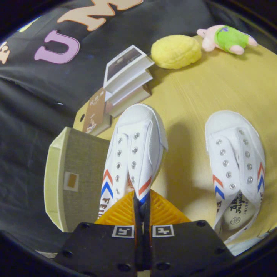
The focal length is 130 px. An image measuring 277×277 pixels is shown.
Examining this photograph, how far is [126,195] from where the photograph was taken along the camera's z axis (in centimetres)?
12.2

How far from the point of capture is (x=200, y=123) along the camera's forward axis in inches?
9.77

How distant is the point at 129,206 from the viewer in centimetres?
10.2

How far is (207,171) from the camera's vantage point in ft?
0.671

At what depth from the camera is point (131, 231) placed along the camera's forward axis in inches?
2.31

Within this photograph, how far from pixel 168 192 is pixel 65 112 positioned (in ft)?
3.562

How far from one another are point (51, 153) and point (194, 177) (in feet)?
1.449

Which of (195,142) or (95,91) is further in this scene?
(95,91)

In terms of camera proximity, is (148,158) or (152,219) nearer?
(152,219)

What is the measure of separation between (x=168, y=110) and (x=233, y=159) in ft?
0.744

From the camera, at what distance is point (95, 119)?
484 mm

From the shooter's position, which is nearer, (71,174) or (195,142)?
(71,174)

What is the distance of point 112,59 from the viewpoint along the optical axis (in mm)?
635

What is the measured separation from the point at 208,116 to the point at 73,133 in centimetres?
30.2

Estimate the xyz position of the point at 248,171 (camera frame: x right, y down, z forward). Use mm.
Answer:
(133, 44, 105)

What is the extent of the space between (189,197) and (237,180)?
0.124m

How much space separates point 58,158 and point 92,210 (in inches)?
10.40

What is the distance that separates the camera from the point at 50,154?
0.362 metres

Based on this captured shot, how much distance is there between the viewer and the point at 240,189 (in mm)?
101

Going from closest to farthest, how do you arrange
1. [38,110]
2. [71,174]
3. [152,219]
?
1. [152,219]
2. [71,174]
3. [38,110]

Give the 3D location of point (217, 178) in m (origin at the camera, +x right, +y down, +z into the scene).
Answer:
(0.102, 0.057, 0.132)

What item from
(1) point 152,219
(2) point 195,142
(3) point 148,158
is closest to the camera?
(1) point 152,219

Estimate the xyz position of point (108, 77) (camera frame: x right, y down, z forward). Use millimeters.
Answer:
(-103, -234, 371)
